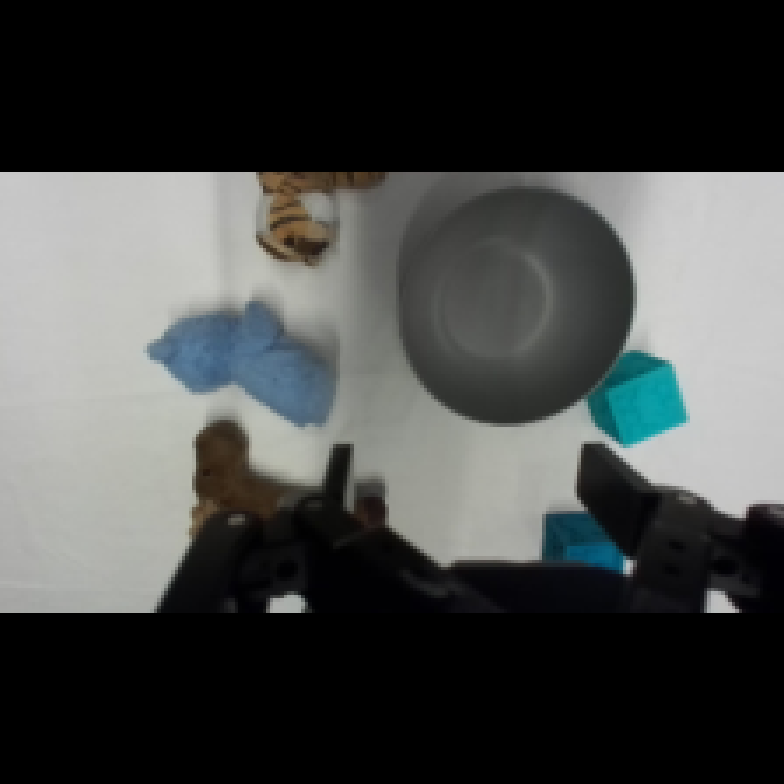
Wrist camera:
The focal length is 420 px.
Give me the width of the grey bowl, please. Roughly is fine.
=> 0.17 metres
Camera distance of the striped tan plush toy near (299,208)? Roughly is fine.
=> 0.30 metres
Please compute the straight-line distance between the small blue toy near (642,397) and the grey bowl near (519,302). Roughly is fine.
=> 0.13 metres
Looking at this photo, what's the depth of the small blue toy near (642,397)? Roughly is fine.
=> 0.35 metres
